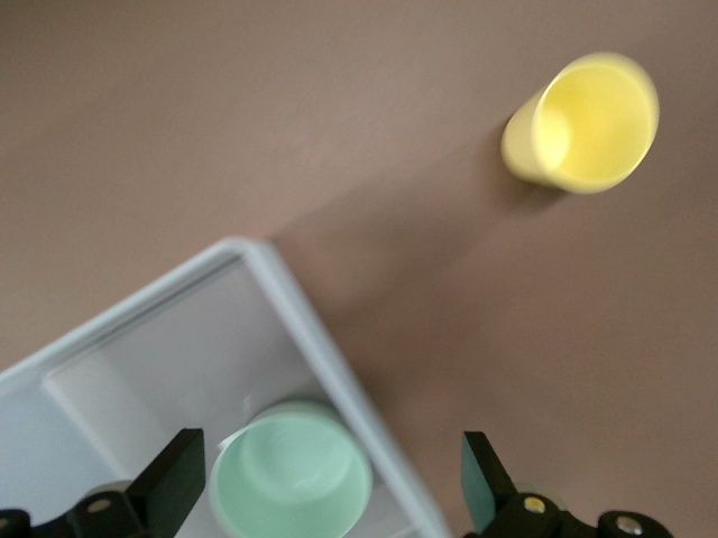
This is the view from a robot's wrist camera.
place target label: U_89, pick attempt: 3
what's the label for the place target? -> U_89
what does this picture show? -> it shows a yellow cup on a brown surface, with a pale plastic bin holding a light green cup and two black gripper fingers at the bottom edge.
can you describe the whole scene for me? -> a pale grey-blue bin sits at the lower left on a plain brownish surface, with a mint green cup or bowl inside it. a yellow cup stands on its own at the upper right, and the black fingers of a gripper poke in from the bottom. the picture is a little blurry and there are soft shadows on the surface.
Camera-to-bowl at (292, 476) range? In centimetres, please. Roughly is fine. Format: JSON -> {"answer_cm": 38}
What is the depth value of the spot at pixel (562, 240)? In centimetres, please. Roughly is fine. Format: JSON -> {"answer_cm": 36}
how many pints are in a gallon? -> there are 8 pints in a gallon.
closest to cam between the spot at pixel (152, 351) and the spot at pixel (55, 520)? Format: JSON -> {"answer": "spot at pixel (55, 520)"}
